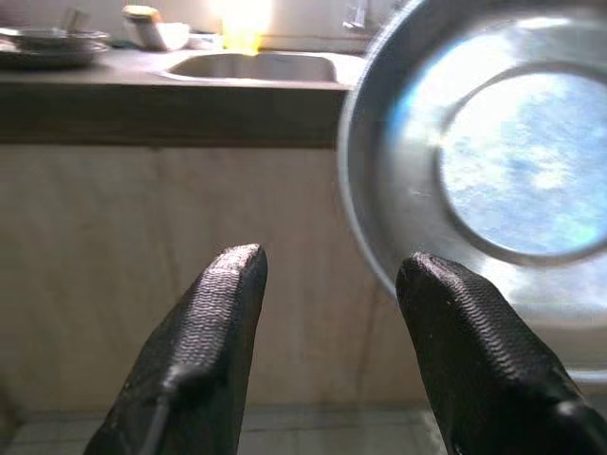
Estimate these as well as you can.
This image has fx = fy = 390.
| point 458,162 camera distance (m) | 0.172 |
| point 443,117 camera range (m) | 0.175 |
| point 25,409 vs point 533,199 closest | point 533,199 |
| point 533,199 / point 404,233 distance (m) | 0.056 |
